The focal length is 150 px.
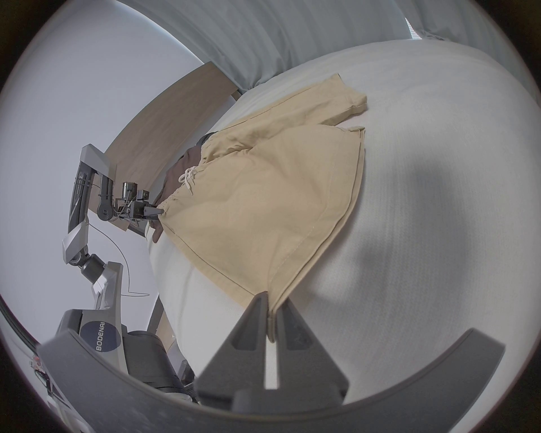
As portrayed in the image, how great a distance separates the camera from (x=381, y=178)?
0.369 ft

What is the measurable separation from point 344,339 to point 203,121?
1.339 metres

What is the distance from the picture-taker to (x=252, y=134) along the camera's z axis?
0.837ft

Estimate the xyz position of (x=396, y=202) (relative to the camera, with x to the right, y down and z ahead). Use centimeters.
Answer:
(10.4, -1.2, 9.6)

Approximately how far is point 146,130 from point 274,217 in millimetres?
1139

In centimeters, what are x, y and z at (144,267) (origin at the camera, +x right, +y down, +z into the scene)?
(-90.4, 36.8, 82.4)

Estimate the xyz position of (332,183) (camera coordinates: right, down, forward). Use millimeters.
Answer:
(59, -31, 128)

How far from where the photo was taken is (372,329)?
6.9 centimetres

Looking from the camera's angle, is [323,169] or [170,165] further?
[170,165]

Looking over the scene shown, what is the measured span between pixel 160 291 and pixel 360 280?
382 millimetres

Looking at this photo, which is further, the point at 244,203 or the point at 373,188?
the point at 244,203

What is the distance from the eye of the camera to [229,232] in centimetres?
18.9

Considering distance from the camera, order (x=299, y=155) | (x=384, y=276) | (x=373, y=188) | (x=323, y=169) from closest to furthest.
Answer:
1. (x=384, y=276)
2. (x=373, y=188)
3. (x=323, y=169)
4. (x=299, y=155)

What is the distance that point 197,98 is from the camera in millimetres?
885

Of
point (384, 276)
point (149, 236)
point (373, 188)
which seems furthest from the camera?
point (149, 236)

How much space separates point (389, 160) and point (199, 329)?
0.958 ft

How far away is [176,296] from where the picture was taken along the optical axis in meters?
0.214

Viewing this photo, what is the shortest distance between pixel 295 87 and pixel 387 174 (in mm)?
501

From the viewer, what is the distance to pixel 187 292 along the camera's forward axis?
0.658 feet

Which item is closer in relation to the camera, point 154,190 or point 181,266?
point 181,266

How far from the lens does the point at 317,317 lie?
95 mm

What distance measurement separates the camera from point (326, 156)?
0.140 m

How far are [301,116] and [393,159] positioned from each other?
15.3 cm
